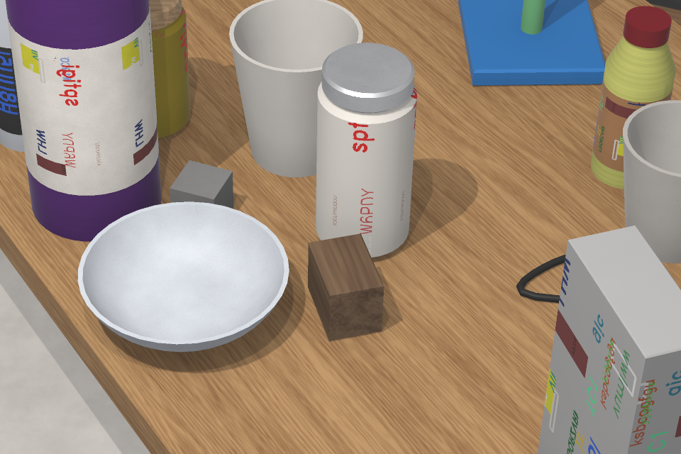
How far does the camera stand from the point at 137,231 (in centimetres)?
111.5

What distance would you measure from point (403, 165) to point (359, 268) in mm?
74

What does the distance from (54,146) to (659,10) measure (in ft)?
1.329

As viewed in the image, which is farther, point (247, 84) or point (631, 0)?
point (631, 0)

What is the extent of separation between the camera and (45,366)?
221.7cm

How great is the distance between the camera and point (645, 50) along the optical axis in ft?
3.704

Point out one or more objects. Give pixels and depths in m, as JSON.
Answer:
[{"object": "jar", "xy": [365, 145], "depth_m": 1.065}, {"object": "bowl", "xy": [183, 275], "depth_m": 1.113}]

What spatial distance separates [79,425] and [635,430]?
138.0cm

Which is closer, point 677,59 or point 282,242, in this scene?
point 282,242

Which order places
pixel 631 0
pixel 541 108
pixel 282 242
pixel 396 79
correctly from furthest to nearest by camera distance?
pixel 631 0
pixel 541 108
pixel 282 242
pixel 396 79

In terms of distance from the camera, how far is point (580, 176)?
120.4 cm

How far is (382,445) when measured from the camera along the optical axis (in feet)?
3.318

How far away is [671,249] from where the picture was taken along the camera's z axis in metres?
1.127

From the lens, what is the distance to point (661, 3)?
2658 millimetres

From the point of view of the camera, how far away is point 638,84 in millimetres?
1137

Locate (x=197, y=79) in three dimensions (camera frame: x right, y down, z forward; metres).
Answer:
(-0.106, -0.109, 1.281)

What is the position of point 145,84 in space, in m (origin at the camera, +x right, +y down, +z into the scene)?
(-0.124, -0.090, 1.090)

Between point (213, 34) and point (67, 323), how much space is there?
318mm
